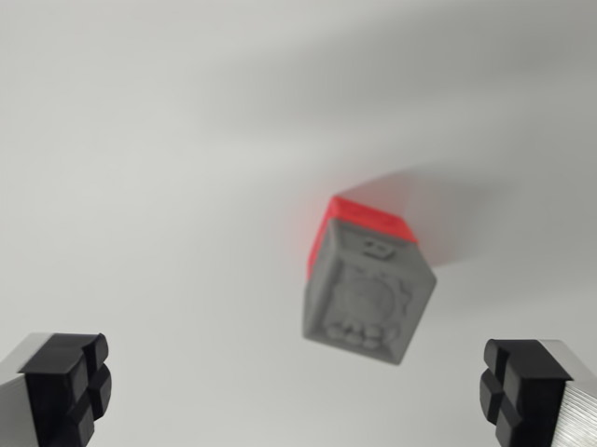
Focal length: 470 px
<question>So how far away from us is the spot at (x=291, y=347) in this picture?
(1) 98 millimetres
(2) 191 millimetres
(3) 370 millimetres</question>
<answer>(3) 370 millimetres</answer>
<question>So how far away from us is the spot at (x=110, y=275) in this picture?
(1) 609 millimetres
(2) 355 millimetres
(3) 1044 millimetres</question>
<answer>(2) 355 millimetres</answer>
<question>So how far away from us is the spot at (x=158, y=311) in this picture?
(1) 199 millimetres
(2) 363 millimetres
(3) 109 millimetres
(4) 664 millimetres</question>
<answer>(2) 363 millimetres</answer>
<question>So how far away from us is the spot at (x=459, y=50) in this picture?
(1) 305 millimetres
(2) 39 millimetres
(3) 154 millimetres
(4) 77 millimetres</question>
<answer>(1) 305 millimetres</answer>
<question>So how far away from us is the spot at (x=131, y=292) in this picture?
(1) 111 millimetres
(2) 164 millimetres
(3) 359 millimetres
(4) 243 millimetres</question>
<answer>(3) 359 millimetres</answer>
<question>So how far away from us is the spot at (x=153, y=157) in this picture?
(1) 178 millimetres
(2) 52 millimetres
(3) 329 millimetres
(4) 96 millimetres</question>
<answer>(3) 329 millimetres</answer>
